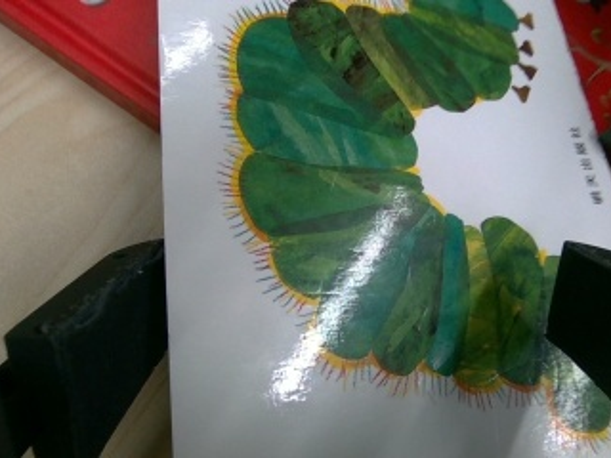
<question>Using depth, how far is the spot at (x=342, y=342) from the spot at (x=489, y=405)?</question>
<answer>1.4 inches</answer>
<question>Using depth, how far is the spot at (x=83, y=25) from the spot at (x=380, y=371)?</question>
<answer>4.6 inches</answer>
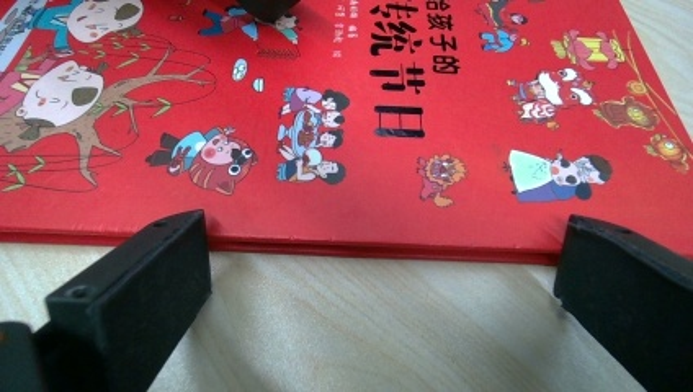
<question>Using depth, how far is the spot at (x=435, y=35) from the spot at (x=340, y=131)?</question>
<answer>2.3 inches</answer>
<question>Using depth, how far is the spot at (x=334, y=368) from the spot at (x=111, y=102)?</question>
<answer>3.8 inches</answer>
